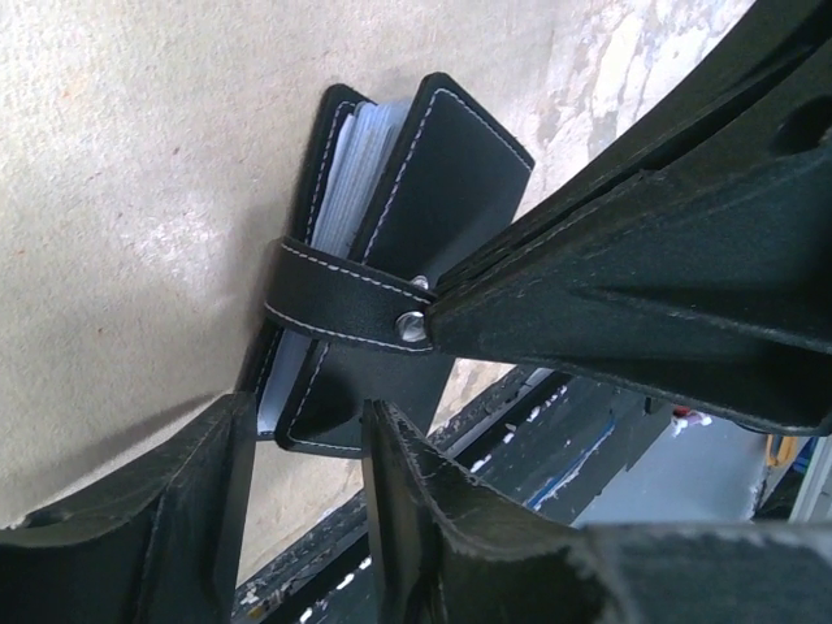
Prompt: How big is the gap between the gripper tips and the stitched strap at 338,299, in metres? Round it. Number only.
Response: 0.03

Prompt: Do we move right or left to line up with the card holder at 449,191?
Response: right

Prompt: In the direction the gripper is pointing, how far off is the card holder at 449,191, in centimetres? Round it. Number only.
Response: 5

